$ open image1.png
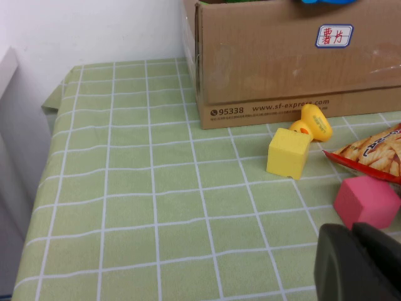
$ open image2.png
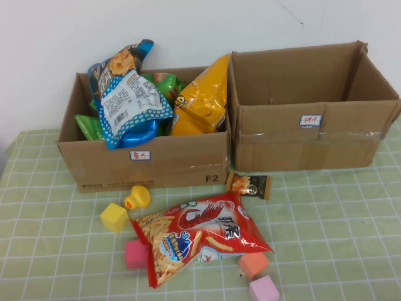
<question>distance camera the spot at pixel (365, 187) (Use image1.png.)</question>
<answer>33.3 cm</answer>
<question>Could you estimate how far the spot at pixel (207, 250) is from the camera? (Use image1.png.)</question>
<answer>32.9 cm</answer>
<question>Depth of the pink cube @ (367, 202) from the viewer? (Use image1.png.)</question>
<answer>32.2 cm</answer>
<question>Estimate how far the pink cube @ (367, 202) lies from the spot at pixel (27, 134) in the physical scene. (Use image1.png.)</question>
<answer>56.6 cm</answer>
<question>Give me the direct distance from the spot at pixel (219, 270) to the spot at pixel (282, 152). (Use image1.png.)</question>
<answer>13.4 cm</answer>
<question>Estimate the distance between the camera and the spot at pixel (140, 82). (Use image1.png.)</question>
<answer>54.4 cm</answer>
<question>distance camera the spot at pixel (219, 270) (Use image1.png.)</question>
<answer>31.4 cm</answer>
